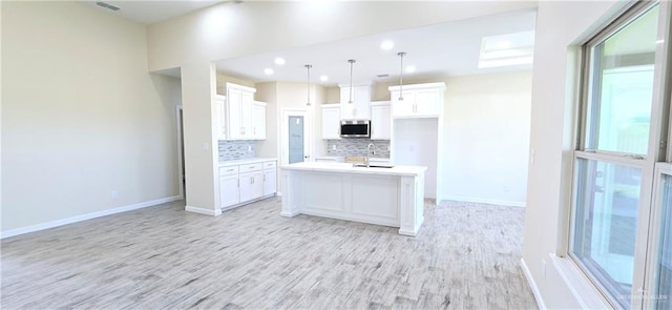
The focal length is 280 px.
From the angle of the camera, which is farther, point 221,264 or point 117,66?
point 117,66

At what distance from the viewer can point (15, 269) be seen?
289cm

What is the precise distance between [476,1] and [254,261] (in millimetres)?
3628

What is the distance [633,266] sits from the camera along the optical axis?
115 centimetres

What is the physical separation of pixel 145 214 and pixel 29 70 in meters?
2.59

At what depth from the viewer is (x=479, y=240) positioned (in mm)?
3678

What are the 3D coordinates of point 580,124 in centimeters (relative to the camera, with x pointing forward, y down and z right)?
(174, -19, 150)

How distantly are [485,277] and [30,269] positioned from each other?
14.9 feet

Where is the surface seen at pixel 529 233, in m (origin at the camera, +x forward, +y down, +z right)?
(2.65, 0.73, 1.81)

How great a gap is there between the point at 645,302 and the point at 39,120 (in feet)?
20.6

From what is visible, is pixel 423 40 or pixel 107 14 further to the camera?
pixel 107 14

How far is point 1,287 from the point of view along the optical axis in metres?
2.55

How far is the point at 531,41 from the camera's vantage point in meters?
4.47

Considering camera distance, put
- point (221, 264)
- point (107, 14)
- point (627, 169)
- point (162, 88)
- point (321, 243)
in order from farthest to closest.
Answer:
point (162, 88) → point (107, 14) → point (321, 243) → point (221, 264) → point (627, 169)

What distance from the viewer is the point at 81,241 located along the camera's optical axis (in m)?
3.68

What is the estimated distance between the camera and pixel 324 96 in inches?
282

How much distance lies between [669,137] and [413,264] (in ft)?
7.73

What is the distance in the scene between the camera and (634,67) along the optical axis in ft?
4.27

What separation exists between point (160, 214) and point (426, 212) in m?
4.62

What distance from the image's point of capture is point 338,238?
3764mm

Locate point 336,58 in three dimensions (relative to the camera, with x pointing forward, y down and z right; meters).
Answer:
(4.59, -1.56, 0.01)

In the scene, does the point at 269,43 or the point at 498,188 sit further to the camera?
the point at 498,188

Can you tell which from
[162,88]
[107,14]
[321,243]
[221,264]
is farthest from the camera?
[162,88]
